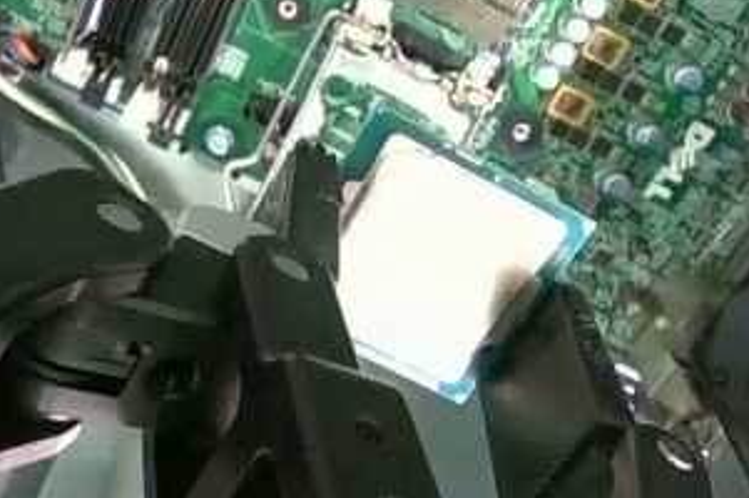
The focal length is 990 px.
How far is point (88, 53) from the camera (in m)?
0.262
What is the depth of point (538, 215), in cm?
14.7
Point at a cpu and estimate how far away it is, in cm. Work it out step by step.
Location: (439, 257)
Opposite edges: (381, 361), (486, 166)
Size in the image = √((486 − 381)² + (361 − 166)²) = 221 px
Actual size ≈ 3.5 cm
Depth = focal length × actual size / size in the image = 990 × 3.5 / 221 = 15.7 cm
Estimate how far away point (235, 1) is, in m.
0.268
